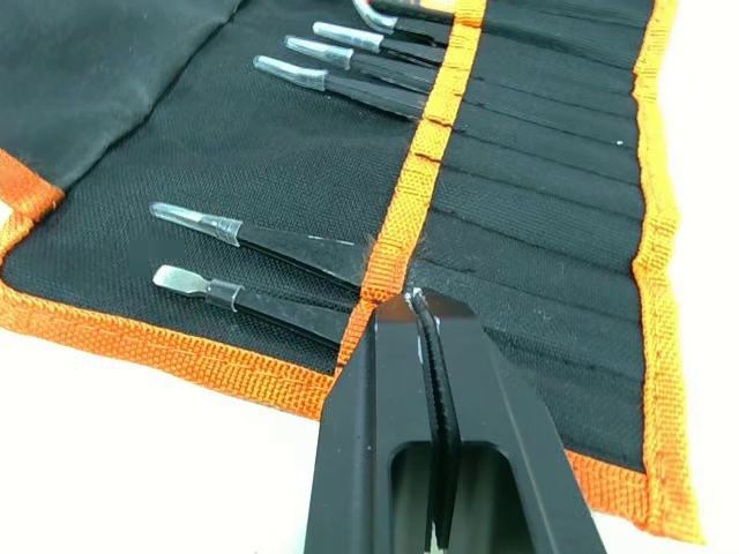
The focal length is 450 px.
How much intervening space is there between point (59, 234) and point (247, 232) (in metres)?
0.048

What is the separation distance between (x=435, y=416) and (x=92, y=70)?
14.0 centimetres

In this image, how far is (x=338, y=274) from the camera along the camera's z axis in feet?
0.345

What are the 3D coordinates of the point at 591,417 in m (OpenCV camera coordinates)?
(0.045, 0.030, 0.093)

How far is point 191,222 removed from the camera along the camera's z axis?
11.2cm

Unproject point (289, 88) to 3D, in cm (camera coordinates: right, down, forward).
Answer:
(-2.5, -5.7, 13.9)

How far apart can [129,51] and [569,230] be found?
0.139 m

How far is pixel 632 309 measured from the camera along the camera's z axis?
10.7cm

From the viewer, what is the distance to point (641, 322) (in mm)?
105

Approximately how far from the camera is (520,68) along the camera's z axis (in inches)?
5.92

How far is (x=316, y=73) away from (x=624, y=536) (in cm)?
14.1

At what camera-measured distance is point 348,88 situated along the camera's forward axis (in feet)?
0.455

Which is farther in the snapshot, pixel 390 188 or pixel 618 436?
pixel 390 188

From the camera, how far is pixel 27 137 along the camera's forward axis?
11.8 cm

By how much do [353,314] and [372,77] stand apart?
0.083m

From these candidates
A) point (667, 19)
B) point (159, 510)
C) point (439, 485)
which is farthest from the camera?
point (667, 19)

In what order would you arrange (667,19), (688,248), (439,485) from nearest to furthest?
(439,485)
(688,248)
(667,19)

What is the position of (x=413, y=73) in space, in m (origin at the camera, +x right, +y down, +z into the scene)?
(0.013, -0.064, 0.144)

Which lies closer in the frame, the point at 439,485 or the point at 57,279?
the point at 439,485

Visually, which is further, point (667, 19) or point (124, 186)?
point (667, 19)

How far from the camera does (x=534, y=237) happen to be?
0.379 ft

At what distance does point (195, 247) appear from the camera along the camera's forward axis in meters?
0.110
